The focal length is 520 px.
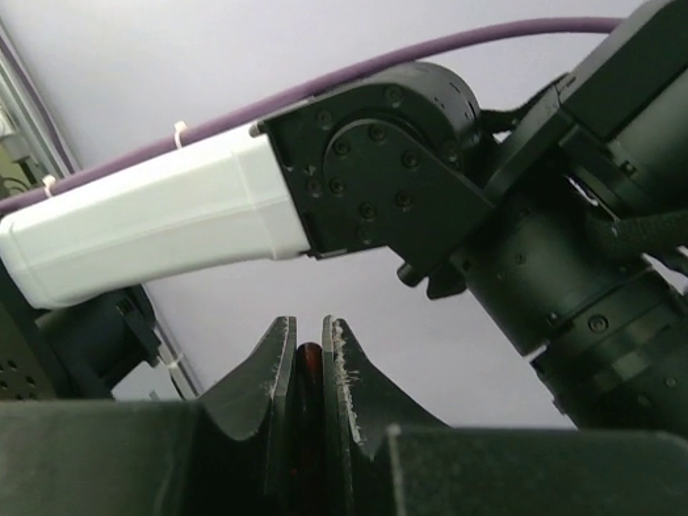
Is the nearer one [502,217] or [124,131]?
[502,217]

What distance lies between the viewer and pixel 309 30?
1.693 ft

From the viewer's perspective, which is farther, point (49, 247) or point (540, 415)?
point (540, 415)

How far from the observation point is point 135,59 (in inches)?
22.73

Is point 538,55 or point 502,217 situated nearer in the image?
point 502,217

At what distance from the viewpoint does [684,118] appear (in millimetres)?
149

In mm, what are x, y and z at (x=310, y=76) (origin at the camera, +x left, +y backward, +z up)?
(35, -535, 187)

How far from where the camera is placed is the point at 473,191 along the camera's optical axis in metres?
0.160

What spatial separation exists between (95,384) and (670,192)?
29.8cm

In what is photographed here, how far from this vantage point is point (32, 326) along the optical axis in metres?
0.272

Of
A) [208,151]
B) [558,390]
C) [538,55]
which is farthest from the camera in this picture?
[538,55]

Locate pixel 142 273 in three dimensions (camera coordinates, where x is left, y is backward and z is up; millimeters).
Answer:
(96, -240, -7)

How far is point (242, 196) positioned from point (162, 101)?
1.503 feet

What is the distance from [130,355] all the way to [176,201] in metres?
0.163

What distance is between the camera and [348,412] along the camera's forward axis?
7.9 centimetres

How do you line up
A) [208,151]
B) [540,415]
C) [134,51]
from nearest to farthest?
1. [208,151]
2. [134,51]
3. [540,415]

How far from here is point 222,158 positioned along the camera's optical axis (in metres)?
0.194

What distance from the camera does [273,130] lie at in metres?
0.180

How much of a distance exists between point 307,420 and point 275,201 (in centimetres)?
10.2

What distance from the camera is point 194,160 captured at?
0.204 metres

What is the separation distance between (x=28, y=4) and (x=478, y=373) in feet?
2.241

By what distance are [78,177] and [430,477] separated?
0.267 m

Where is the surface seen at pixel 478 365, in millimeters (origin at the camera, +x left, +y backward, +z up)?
(-159, -613, -128)
